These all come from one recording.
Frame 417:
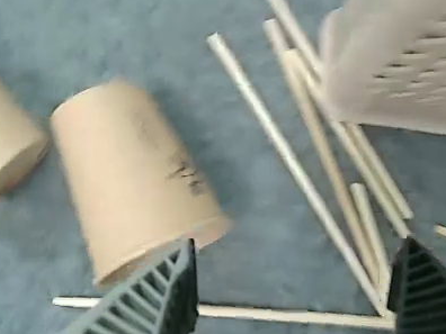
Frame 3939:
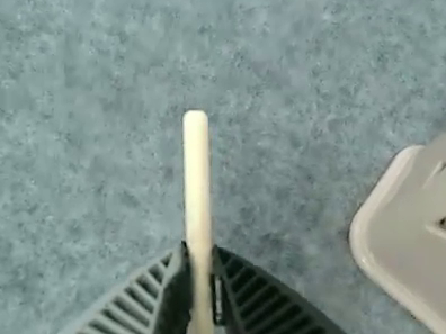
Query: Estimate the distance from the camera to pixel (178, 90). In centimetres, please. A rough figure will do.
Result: ~21 centimetres.
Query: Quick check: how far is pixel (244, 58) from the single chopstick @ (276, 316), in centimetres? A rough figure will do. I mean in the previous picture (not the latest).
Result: ~16 centimetres.
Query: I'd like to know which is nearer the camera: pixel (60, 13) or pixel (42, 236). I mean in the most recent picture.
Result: Pixel (42, 236).
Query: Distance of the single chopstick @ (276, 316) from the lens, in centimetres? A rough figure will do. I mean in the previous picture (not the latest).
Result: ~29 centimetres.
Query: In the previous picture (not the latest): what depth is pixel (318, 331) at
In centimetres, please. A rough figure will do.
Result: ~29 centimetres.
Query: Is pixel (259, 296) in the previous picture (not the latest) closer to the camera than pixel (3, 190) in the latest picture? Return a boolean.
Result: False
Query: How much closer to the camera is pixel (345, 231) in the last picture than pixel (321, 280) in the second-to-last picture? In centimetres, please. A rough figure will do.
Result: 9 centimetres.
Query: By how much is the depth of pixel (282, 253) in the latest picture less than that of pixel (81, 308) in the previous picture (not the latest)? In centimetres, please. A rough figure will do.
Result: 10 centimetres.
